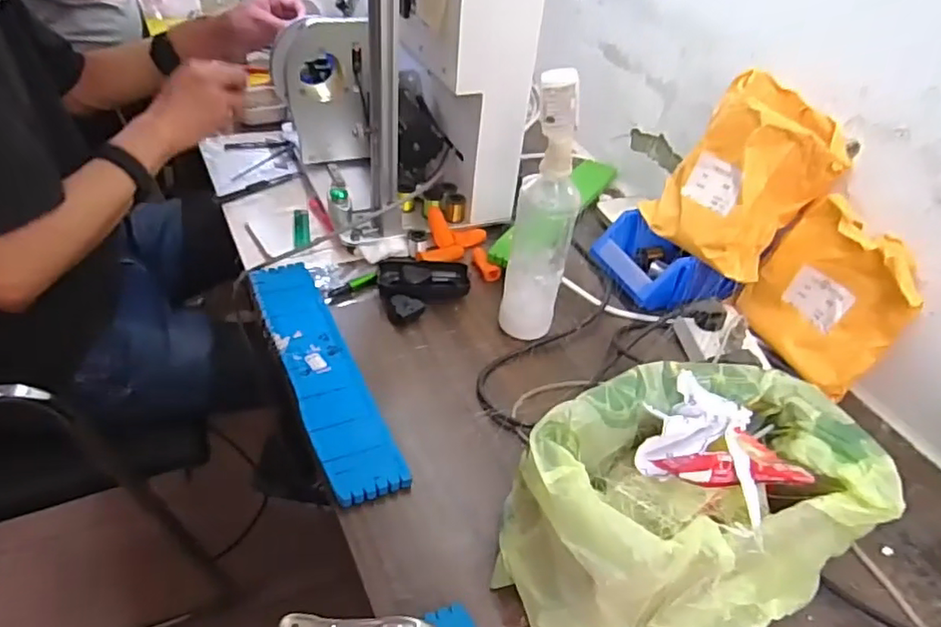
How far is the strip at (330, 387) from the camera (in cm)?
63.8
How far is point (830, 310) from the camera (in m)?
0.662
